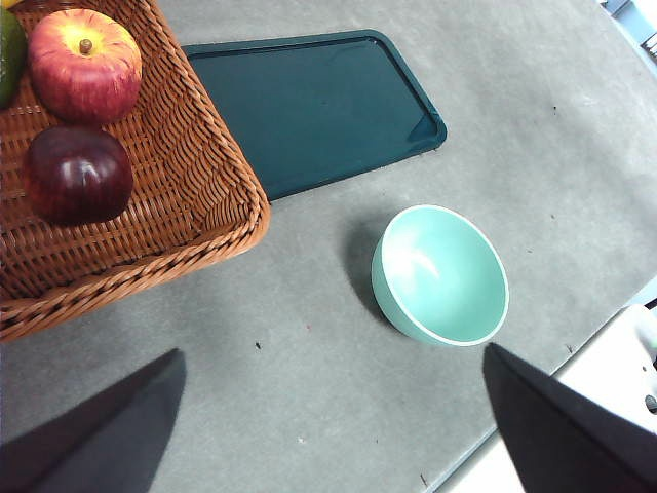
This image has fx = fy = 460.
(1) To get the red-and-yellow apple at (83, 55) out of the picture by the shortest sideways route, do I slide it right or left?
Solution: Left.
(2) Stitching this image onto the left end of a panorama, would the red-and-yellow apple sit nearer the stitch line than the far edge?
Solution: No.
(3) Which side of the green fruit at (12, 35) do I put my fingers on to slide it farther from the gripper, left or right, in the camera view?
Solution: Right.
